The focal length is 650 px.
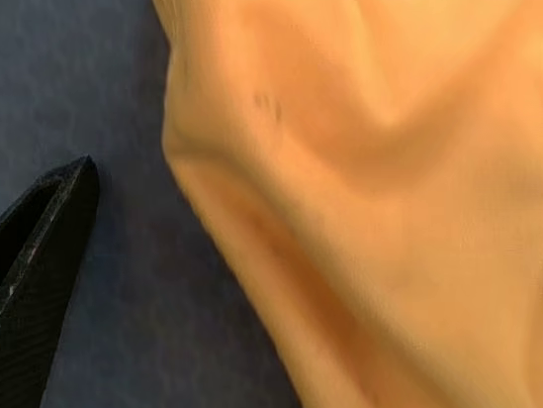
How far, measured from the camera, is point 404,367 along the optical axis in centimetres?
12.5

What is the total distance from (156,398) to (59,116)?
0.062m

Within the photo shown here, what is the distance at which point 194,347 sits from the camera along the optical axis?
136mm

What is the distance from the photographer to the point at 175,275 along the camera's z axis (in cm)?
13.6

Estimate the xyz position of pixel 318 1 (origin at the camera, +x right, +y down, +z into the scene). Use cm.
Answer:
(0.9, -3.8, 12.2)

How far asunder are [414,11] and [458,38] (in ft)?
0.033

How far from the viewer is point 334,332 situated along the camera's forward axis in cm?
12.5

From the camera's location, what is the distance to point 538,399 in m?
0.128

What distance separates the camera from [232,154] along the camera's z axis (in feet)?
0.379

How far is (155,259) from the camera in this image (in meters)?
0.135

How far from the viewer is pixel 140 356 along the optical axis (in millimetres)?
135

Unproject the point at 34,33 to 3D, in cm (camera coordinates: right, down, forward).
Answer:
(-4.8, -3.5, 13.3)

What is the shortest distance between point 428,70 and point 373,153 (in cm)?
2.0

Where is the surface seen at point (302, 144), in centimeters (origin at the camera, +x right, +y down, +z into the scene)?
(0.6, -1.1, 12.2)

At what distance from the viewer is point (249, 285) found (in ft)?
0.402

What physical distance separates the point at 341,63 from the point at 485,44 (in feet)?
0.103

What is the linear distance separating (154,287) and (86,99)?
4.1 cm

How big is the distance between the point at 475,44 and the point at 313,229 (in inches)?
1.98
